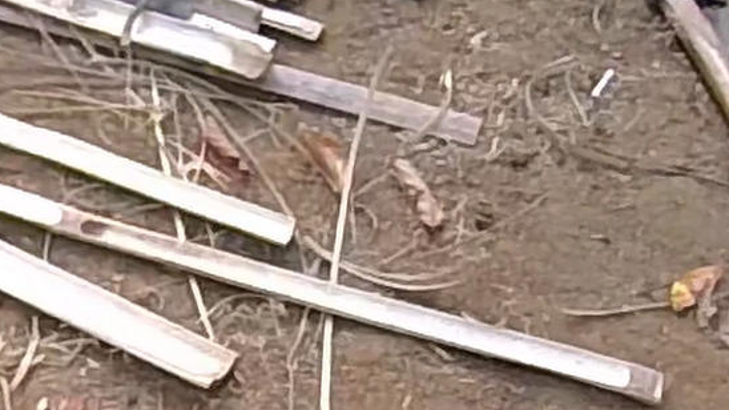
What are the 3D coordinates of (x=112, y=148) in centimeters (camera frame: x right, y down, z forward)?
(-24.1, -5.2, 98.1)

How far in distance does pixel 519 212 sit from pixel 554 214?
3.2 cm

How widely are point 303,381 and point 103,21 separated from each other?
1.460ft

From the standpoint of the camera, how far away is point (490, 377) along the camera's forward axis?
2.734 ft

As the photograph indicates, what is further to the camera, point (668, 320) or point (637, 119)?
point (637, 119)

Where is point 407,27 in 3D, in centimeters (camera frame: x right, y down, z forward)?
(4.6, -18.2, 106.1)

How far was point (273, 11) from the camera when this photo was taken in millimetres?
1051

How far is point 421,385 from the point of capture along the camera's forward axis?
823 mm

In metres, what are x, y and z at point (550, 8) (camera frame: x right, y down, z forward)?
(0.196, -0.204, 1.076)

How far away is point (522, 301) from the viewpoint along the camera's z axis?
34.27 inches

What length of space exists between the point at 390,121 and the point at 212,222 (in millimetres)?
199

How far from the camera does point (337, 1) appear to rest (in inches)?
42.26

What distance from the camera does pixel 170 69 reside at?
1016 mm

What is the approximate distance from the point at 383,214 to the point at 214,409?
0.775 ft

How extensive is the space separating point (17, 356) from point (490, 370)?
399mm

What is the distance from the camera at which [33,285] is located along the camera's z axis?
882 millimetres

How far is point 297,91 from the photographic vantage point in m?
1.00

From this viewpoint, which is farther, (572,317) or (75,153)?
(75,153)

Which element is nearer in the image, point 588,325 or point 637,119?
point 588,325

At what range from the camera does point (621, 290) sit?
877 mm

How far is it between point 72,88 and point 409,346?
43.2cm
